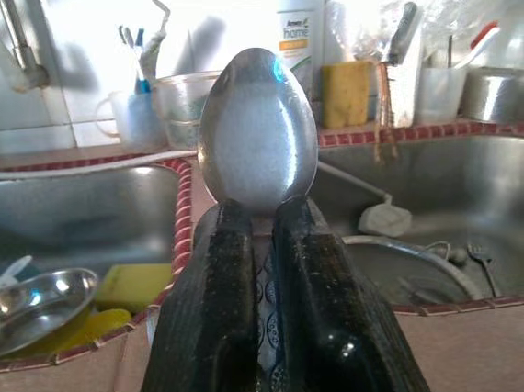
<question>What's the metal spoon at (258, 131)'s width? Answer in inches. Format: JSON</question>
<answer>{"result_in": 1.4}</answer>
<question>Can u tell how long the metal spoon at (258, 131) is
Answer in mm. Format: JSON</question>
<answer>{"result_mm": 52}</answer>
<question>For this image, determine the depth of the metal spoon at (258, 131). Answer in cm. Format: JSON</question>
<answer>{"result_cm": 11.0}</answer>
